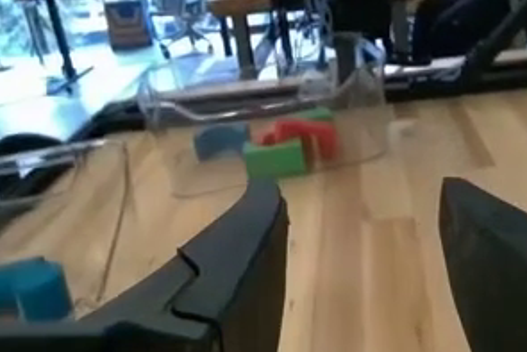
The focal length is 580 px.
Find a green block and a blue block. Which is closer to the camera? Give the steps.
Green block: pixel (274, 163), depth ~ 59.5 cm
Blue block: pixel (218, 140), depth ~ 67.2 cm
Compare the depths: 59.5 < 67.2
Answer: green block
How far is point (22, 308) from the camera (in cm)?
35.1
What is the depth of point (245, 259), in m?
0.07
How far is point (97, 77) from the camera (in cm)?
465.1
